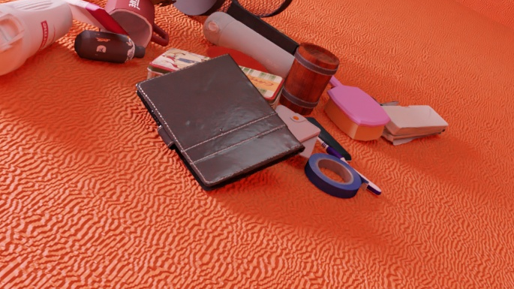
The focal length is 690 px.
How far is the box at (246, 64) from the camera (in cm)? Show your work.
Edge pixels: (152, 60), (281, 87)
Real size parallel to the image plane ≈ 21.1 cm
Apparent size = √((281 − 152)² + (87 − 60)²) = 132 px
Distance = focal length × real size ÷ apparent size = 690 × 21.1 ÷ 132 = 110.3 cm
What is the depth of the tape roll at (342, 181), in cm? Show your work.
Edge pixels: (307, 161), (358, 190)
Real size parallel to the image plane ≈ 9.1 cm
Apparent size = √((358 − 307)² + (190 − 161)²) = 59 px
Distance = focal length × real size ÷ apparent size = 690 × 9.1 ÷ 59 = 106.4 cm
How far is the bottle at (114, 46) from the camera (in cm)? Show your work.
Edge pixels: (74, 42), (145, 52)
Real size parallel to the image plane ≈ 11.4 cm
Apparent size = √((145 − 74)² + (52 − 42)²) = 72 px
Distance = focal length × real size ÷ apparent size = 690 × 11.4 ÷ 72 = 109.2 cm
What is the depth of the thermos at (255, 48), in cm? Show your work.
Edge pixels: (204, 21), (291, 65)
Real size parallel to the image plane ≈ 18.8 cm
Apparent size = √((291 − 204)² + (65 − 21)²) = 97 px
Distance = focal length × real size ÷ apparent size = 690 × 18.8 ÷ 97 = 133.7 cm
